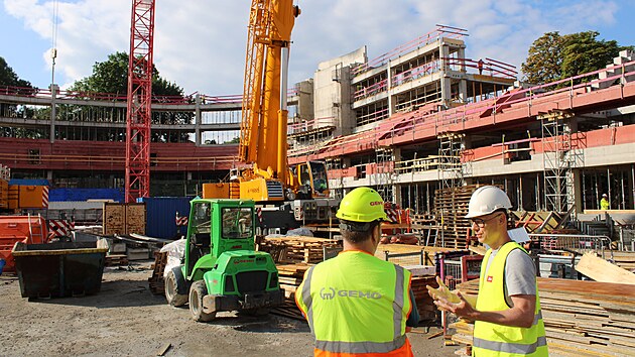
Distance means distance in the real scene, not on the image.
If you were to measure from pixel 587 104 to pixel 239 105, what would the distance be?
3989 cm

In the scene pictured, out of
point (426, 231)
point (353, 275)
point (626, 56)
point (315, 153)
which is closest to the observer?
point (353, 275)

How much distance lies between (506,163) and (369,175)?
11.1 metres

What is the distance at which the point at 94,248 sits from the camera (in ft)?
35.9

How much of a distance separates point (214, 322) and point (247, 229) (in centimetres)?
176

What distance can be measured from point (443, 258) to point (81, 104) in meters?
51.6

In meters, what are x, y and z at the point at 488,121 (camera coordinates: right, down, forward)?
(8.97, -2.99, 25.00)

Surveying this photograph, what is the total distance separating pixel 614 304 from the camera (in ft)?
14.4

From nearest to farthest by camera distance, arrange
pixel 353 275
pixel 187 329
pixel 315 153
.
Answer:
pixel 353 275 → pixel 187 329 → pixel 315 153

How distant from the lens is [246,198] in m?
19.0

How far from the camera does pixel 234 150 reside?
5238 cm

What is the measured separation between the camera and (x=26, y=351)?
6984 mm

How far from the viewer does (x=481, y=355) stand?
2883 millimetres

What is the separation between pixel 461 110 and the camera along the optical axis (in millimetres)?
27625

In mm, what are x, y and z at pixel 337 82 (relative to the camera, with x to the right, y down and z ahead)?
(1916, -9384, 46406)

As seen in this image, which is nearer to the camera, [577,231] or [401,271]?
[401,271]

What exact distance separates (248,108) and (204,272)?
1126 centimetres

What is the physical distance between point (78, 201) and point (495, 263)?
4683 cm

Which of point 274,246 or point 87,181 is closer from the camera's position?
point 274,246

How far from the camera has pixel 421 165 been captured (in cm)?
2711

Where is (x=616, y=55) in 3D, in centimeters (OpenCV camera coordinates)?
(2352, -964, 3747)

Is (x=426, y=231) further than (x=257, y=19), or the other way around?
(x=426, y=231)

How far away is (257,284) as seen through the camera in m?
8.20
